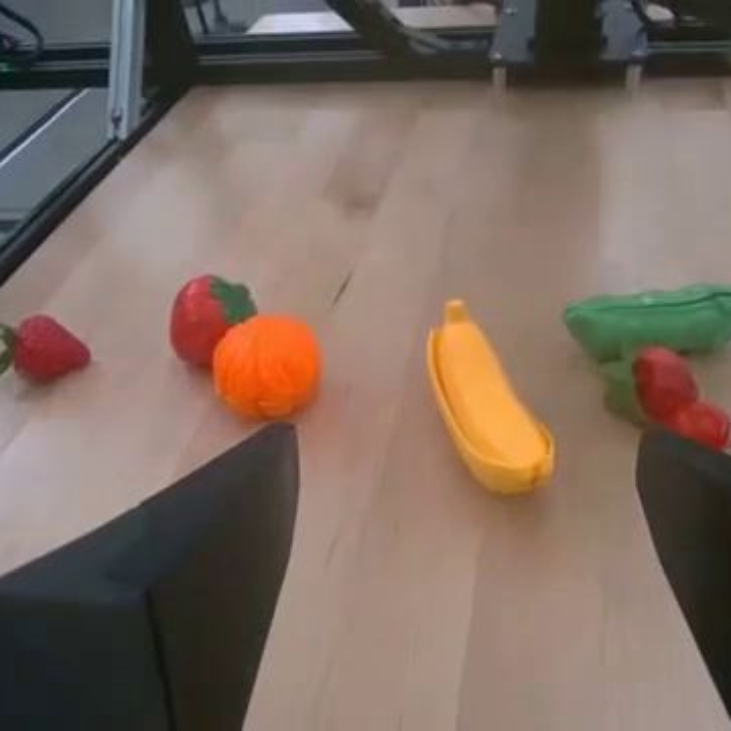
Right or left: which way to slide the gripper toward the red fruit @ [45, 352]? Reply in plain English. Relative to the end effector, the red fruit @ [45, 352] falls on the left.
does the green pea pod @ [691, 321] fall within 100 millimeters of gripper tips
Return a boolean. false
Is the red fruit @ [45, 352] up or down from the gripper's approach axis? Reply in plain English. To aim directly at the red fruit @ [45, 352], the end effector must shift, in its own frame, down.
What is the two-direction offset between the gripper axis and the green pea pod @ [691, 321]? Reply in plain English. To center the green pea pod @ [691, 321] on the tool axis, the gripper moves 125 millimeters right and 35 millimeters down.
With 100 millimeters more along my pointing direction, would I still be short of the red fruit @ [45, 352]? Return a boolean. true
